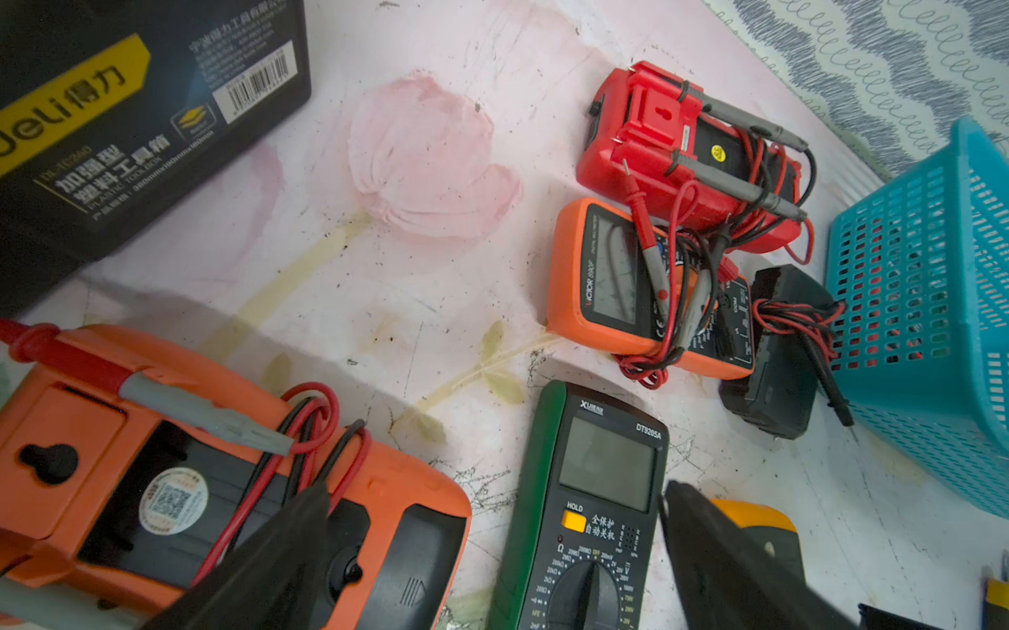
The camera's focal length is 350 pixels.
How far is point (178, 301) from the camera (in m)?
0.167
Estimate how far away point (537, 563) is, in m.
0.180
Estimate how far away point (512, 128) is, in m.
0.256
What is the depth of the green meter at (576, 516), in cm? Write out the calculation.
True size ≈ 8.3 cm
Endpoints: (515, 503), (653, 533)
Size in pixels = sqrt((653 - 515)^2 + (533 - 503)^2) = 141 px
Depth = focal length * true size / size in pixels = 350 * 8.3 / 141 = 20.6 cm
